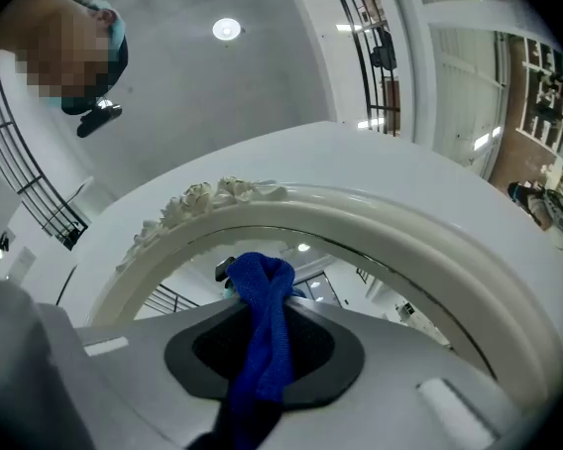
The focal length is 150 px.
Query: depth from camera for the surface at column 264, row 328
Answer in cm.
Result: ~8.7 cm
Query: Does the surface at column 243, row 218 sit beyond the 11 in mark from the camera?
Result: no
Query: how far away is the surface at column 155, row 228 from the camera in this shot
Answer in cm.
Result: ~19.5 cm
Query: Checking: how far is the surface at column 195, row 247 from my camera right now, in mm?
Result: ~220 mm
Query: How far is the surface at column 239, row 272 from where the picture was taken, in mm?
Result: ~102 mm
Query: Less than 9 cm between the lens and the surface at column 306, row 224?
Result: no
